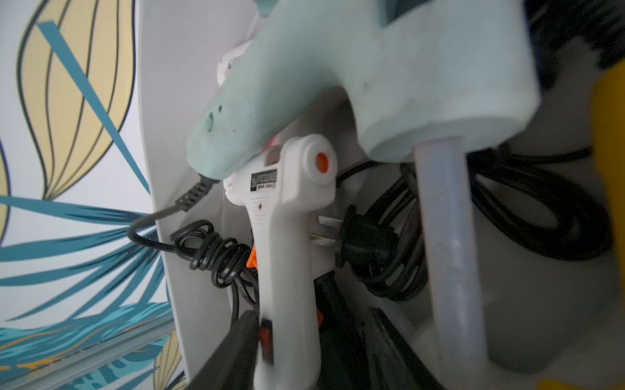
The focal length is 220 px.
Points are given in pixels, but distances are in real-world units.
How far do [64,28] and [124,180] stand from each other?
0.136 metres

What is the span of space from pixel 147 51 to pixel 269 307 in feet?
0.674

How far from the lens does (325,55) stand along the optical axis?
0.233 ft

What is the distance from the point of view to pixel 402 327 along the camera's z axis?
0.110 meters

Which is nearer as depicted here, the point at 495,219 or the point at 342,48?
the point at 342,48

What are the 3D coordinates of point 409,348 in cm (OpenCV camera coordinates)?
(3.1, 4.6, 7.0)

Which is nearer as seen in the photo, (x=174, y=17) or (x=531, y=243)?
(x=531, y=243)

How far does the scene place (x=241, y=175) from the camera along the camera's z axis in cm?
12.0

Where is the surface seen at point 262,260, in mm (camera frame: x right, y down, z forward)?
(-21, 26, 92)

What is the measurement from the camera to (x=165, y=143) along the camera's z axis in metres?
0.208

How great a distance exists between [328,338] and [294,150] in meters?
0.088

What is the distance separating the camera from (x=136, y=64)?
0.186 meters

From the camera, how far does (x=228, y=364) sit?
2.51 inches

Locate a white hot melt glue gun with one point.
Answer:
[287, 236]

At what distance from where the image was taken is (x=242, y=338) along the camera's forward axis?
0.246ft

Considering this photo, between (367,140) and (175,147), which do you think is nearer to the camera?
(367,140)

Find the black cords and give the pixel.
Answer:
[216,250]

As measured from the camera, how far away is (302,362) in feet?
0.281

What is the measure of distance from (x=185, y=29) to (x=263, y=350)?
0.700 feet
